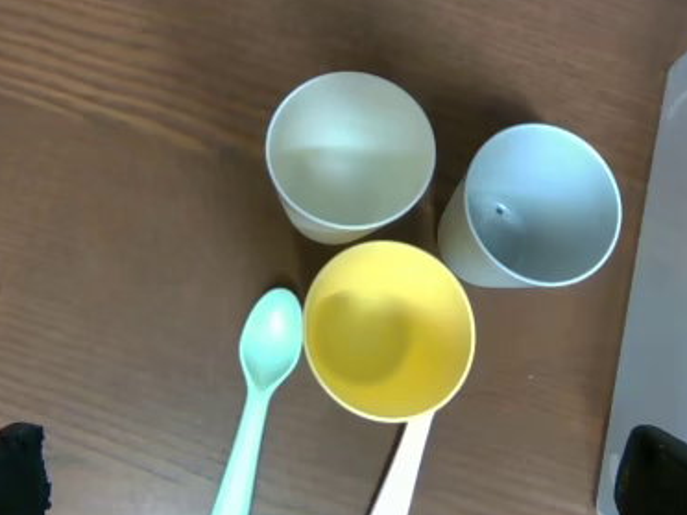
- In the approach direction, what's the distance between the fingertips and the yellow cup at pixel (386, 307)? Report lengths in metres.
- Something like 0.215 m.
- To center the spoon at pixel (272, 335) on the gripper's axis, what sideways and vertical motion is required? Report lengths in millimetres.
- To line the gripper up with the spoon at pixel (272, 335) in its own frame, it should move 27 mm to the left and 115 mm down.
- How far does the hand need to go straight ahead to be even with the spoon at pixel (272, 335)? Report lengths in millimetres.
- 202 mm ahead.
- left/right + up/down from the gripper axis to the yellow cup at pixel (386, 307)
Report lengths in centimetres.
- Go 3.6 cm to the right and 10.6 cm down.
